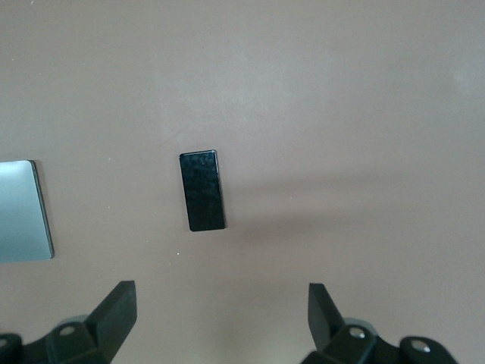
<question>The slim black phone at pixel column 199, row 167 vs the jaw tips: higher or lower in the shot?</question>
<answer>higher</answer>
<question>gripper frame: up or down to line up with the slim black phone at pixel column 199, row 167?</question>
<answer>up</answer>
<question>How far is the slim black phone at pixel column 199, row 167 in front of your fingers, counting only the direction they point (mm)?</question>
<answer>~418mm</answer>
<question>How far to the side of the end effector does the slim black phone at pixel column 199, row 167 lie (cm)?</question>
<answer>left by 7.2cm</answer>
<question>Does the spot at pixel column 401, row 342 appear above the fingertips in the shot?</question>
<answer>no</answer>
